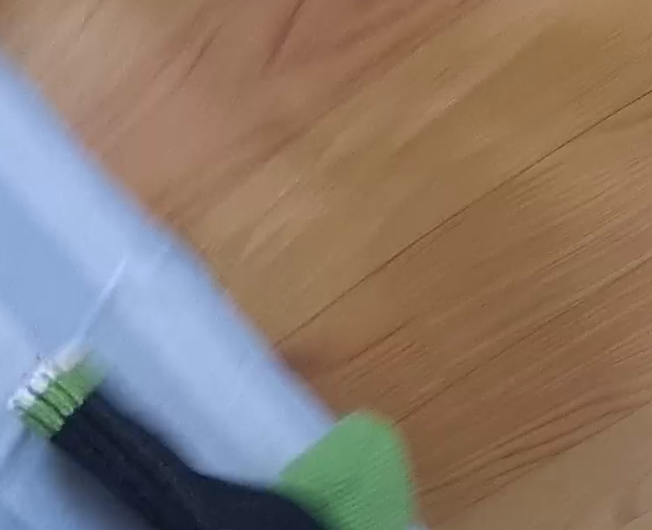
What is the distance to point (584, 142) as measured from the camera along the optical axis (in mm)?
339

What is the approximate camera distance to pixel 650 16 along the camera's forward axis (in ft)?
1.030

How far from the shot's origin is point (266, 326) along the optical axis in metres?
0.371

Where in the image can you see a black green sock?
(196, 494)

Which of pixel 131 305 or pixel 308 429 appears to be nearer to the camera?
pixel 131 305

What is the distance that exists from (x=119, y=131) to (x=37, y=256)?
134 mm

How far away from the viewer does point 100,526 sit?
0.567 ft

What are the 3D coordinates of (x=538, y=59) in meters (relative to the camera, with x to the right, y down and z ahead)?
(0.117, -0.114, 0.327)

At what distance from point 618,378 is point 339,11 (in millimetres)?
272

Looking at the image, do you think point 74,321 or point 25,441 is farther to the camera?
point 74,321

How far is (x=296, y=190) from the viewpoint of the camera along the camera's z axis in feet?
1.162

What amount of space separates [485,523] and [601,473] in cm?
9.0

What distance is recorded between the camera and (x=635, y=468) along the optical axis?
0.399 meters

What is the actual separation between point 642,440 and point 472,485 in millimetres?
125

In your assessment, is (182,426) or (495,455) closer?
(182,426)

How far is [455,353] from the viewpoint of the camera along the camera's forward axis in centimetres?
38.0

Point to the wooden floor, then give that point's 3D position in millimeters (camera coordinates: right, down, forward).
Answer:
[455, 105], at (71, -87, 337)

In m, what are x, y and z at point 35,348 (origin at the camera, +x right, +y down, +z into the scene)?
(-0.095, 0.026, 0.197)

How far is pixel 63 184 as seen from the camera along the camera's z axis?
0.908ft
